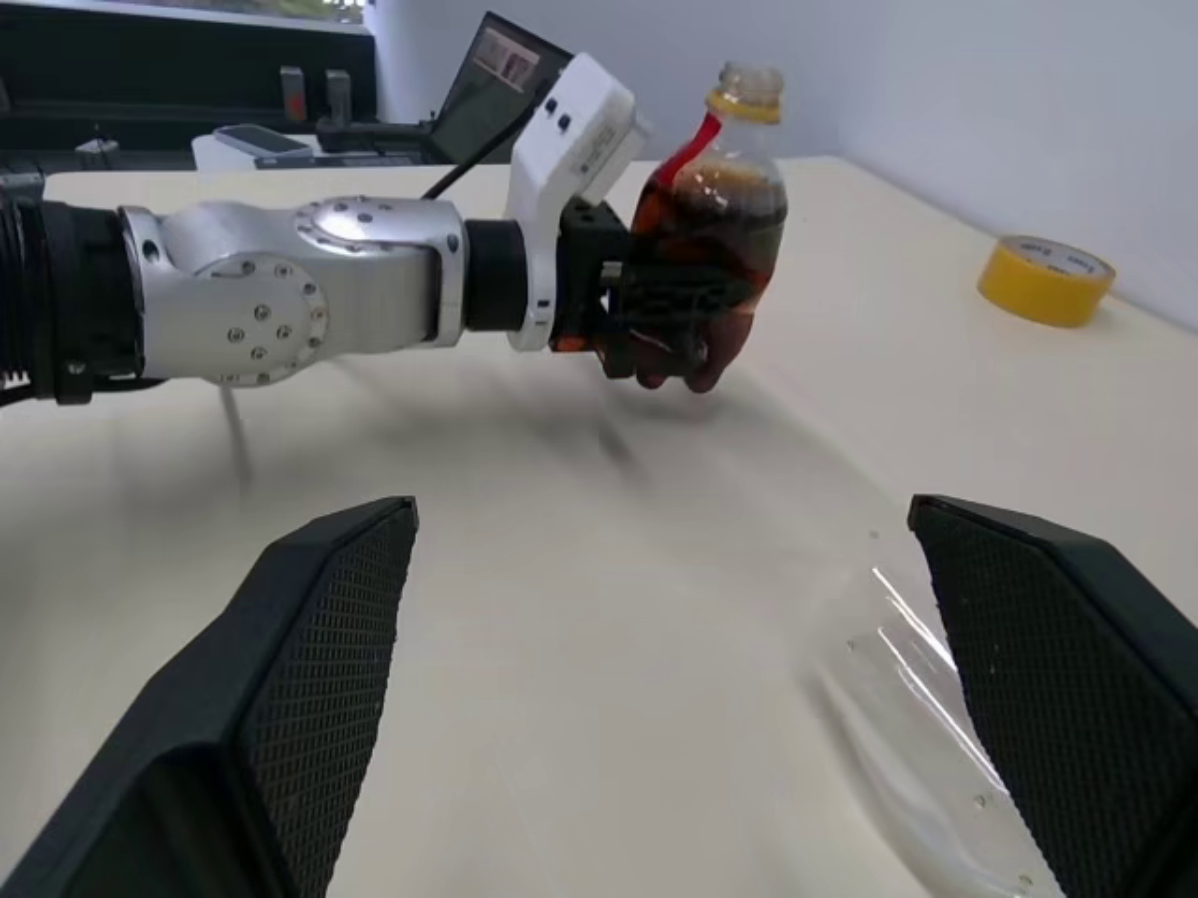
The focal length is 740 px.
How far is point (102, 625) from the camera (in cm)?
24.4
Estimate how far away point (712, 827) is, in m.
0.215
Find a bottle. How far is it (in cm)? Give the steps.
Location: (714, 204)
Edge pixels: (693, 260), (780, 99)
Apparent size = √((780 − 693)² + (260 − 99)²) = 183 px
Real size ≈ 8.1 cm
Distance = focal length × real size ÷ apparent size = 740 × 8.1 ÷ 183 = 32.8 cm
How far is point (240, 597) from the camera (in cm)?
7.0
